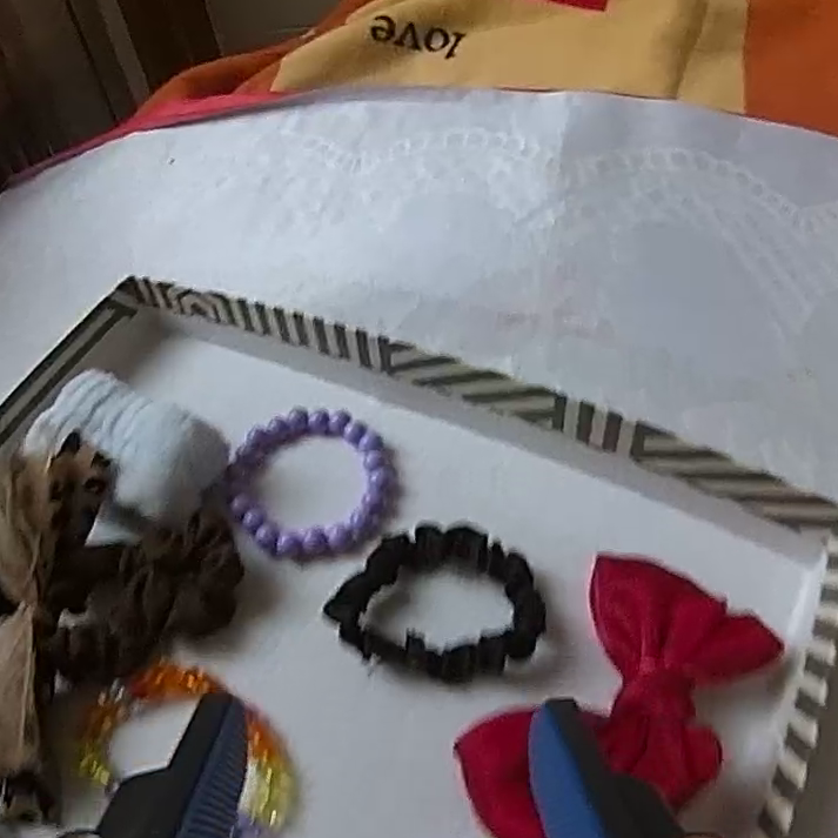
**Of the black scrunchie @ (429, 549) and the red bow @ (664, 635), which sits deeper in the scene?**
black scrunchie

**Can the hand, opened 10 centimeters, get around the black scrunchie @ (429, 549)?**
yes

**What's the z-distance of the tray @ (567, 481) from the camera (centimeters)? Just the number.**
26.1

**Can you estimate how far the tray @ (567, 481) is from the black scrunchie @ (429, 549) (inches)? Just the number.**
2.3

